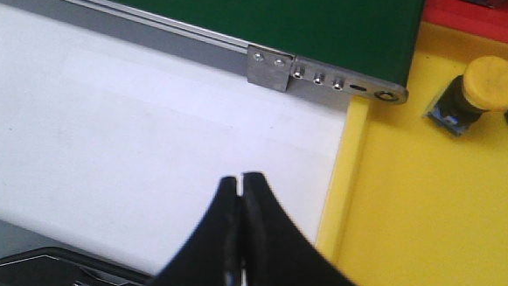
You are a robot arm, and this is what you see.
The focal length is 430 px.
> If a crop mistakenly cut the part of the yellow tray at pixel column 421, row 223 out of the photo, which half was removed, right or left?
right
> To drag the yellow tray at pixel column 421, row 223 away from the centre of the photo, which way should it be pulled, right or left?
right
> If the yellow button at pixel column 490, row 79 slid straight toward the gripper, which way would it move across this image, right or left?
left
